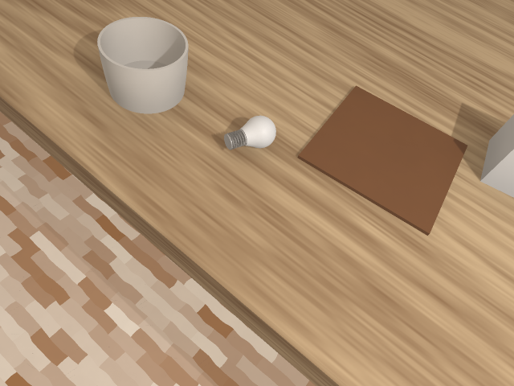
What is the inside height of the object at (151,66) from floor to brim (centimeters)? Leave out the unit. 3.6
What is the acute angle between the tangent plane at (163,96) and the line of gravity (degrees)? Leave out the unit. 4
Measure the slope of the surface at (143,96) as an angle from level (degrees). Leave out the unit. 86
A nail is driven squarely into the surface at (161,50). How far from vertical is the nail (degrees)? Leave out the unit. 86
